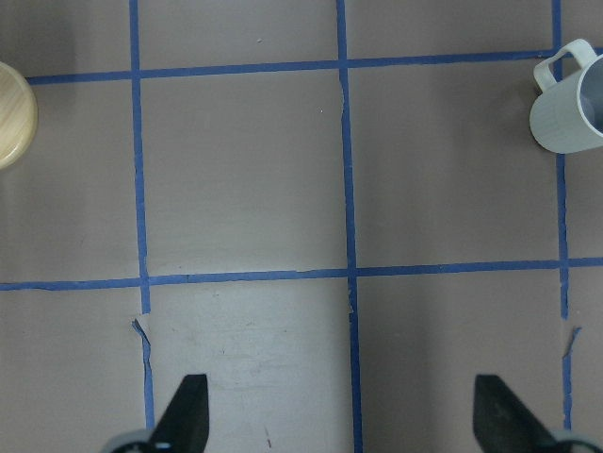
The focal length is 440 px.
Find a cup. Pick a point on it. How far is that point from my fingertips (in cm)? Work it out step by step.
Where the fingertips would meet: pixel (337, 385), depth ≈ 16.0 cm
Cup: pixel (566, 115), depth ≈ 41.9 cm
Ahead = object depth - fingertip depth = 41.9 - 16.0 = 25.9 cm
Right of the fingertips ≈ 24.0 cm
Down from the fingertips ≈ -16.6 cm
Total distance = √(ahead² + right² + down²) = √(25.9² + 24.0² + (-16.6)²) = 39.0 cm
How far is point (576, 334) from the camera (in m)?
0.49
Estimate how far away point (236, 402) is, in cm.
50.2
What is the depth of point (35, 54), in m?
0.50
